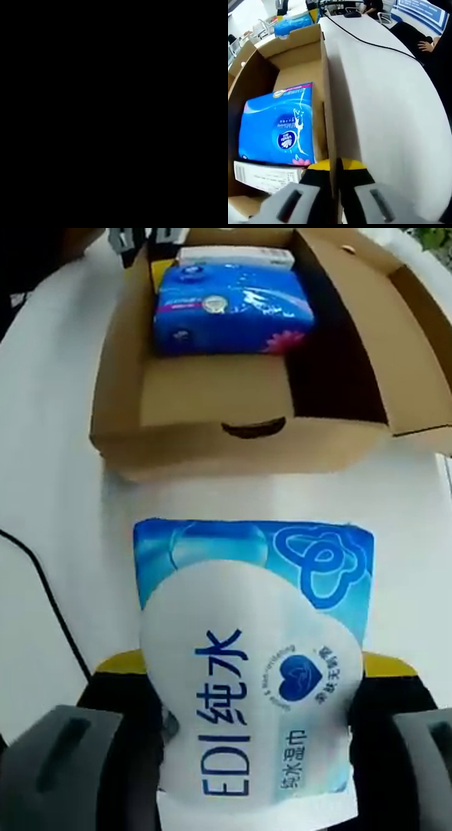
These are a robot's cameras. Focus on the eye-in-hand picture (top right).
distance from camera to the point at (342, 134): 6.0 in.
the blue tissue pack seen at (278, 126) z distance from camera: 3.8 in.
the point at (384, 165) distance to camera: 5.0 in.
